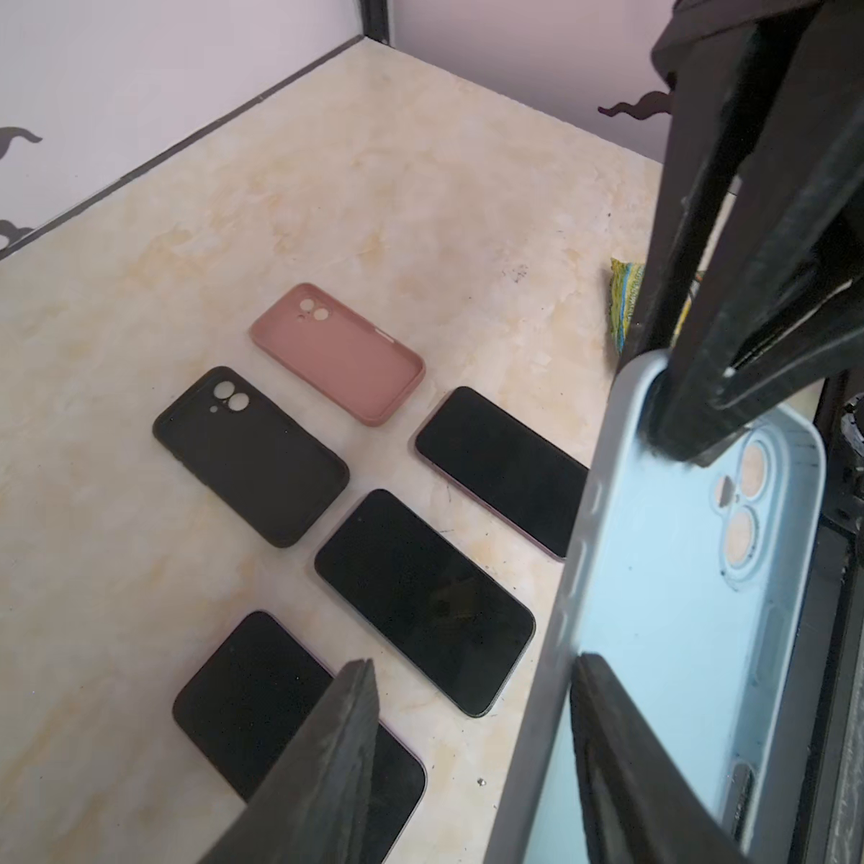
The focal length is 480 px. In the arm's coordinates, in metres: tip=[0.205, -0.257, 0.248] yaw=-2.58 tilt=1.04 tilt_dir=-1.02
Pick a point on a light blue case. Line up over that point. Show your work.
Light blue case: at (688, 622)
Where the gripper would land: (453, 731)
Error right in the picture ~ 0.057 m
Error up in the picture ~ 0.016 m
Picture right, in the arm's axes = (cos(yaw), sin(yaw)) = (cos(-2.58), sin(-2.58)) = (-0.846, -0.533)
Picture up, in the arm's axes = (-sin(yaw), cos(yaw)) = (0.533, -0.846)
Move = error right * picture right + error up * picture up = 0.057 * (-0.846, -0.533) + 0.016 * (0.533, -0.846) = (-0.040, -0.044) m
Goal = tip + move = (0.205, -0.257) + (-0.040, -0.044) = (0.165, -0.301) m
Length of the move = sqrt((-0.040)**2 + (-0.044)**2) = 0.059 m
Already lined up (within 0.02 m)? 0.059 >= 0.02, so no
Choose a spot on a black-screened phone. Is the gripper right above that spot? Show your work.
Black-screened phone: at (482, 448)
Where the gripper would land: (453, 731)
Error right in the picture ~ 0.021 m
Error up in the picture ~ 0.176 m
Picture right, in the arm's axes = (cos(yaw), sin(yaw)) = (cos(-2.58), sin(-2.58)) = (-0.846, -0.533)
Picture up, in the arm's axes = (-sin(yaw), cos(yaw)) = (0.533, -0.846)
Move = error right * picture right + error up * picture up = 0.021 * (-0.846, -0.533) + 0.176 * (0.533, -0.846) = (0.076, -0.160) m
Goal = tip + move = (0.205, -0.257) + (0.076, -0.160) = (0.281, -0.417) m
Length of the move = sqrt(0.076**2 + (-0.160)**2) = 0.177 m
Lined up (within 0.02 m)? 0.177 >= 0.02, so no
